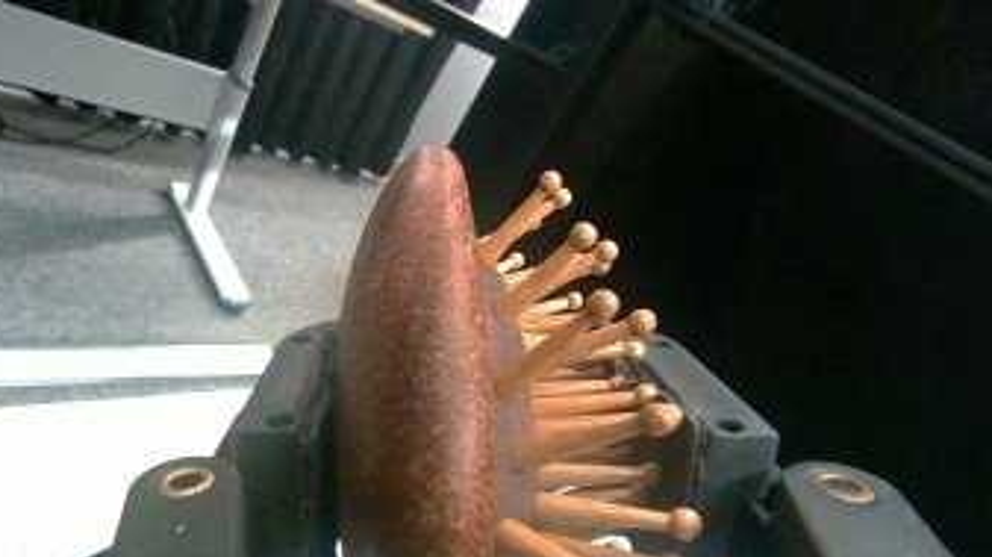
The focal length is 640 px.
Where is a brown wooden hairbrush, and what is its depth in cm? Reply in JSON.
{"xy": [469, 531], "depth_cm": 7.1}
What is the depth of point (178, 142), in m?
1.97
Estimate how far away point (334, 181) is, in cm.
231.2
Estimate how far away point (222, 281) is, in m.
1.48
